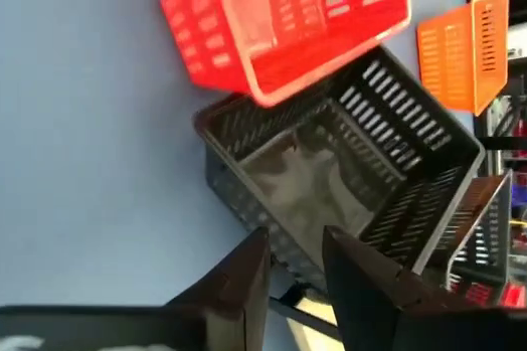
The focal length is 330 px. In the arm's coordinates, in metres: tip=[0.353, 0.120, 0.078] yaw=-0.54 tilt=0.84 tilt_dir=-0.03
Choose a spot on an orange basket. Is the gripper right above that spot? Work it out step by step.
Orange basket: pixel (460, 36)
Where the gripper would land: (181, 221)
Gap right in the picture: about 0.277 m
Gap up in the picture: about 0.167 m
Picture right, in the arm's axes = (cos(yaw), sin(yaw)) = (cos(-0.54), sin(-0.54)) = (0.858, -0.514)
Picture up, in the arm's axes = (-sin(yaw), cos(yaw)) = (0.514, 0.858)
Move = gap right * picture right + gap up * picture up = 0.277 * (0.858, -0.514) + 0.167 * (0.514, 0.858) = (0.324, 0.001) m
Goal = tip + move = (0.353, 0.120) + (0.324, 0.001) = (0.677, 0.121) m
Length of the move = sqrt(0.324^2 + 0.001^2) = 0.324 m
Lined up (within 0.02 m)? 0.324 >= 0.02, so no
